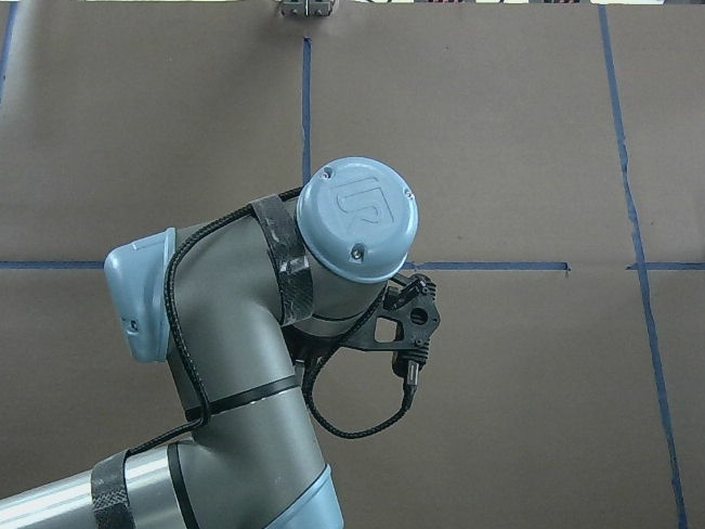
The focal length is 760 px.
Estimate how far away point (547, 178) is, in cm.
94.4
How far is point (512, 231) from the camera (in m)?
0.920
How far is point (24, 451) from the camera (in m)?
0.819
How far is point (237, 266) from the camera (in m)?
0.456
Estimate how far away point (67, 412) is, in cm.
83.1
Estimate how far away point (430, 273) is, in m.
0.895
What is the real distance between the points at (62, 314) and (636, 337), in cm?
65.9
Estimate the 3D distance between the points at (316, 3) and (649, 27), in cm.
45.4
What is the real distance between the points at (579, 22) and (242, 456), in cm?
87.2
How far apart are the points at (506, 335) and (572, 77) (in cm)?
38.6
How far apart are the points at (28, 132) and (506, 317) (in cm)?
63.9
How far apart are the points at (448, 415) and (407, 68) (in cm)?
47.7
